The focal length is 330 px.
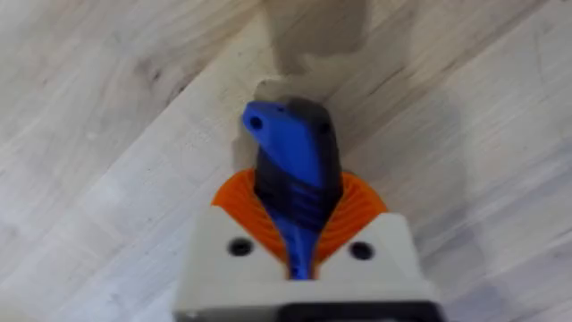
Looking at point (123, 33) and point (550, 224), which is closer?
point (123, 33)

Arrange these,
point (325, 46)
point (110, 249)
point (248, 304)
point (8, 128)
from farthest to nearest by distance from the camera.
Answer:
point (110, 249) > point (8, 128) > point (325, 46) > point (248, 304)

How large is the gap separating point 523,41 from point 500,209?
0.339 feet

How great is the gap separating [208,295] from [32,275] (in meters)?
0.24

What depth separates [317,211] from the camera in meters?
0.16

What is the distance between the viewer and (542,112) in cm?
18.1

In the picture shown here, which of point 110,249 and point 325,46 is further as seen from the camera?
point 110,249

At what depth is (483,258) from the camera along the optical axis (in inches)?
8.92

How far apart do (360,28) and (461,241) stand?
15.7cm

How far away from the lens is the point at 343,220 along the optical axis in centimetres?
13.9

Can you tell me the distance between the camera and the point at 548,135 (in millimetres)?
186

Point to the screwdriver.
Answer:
[293, 170]

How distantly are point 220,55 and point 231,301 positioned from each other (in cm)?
12.7

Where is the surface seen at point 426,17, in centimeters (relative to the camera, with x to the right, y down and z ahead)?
(6.8, -6.9, 16.3)

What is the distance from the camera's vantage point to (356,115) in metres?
0.19

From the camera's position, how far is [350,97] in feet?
0.60

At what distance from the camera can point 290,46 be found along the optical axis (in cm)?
17.2

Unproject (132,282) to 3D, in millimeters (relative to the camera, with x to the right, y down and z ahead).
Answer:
(-120, 96, 249)
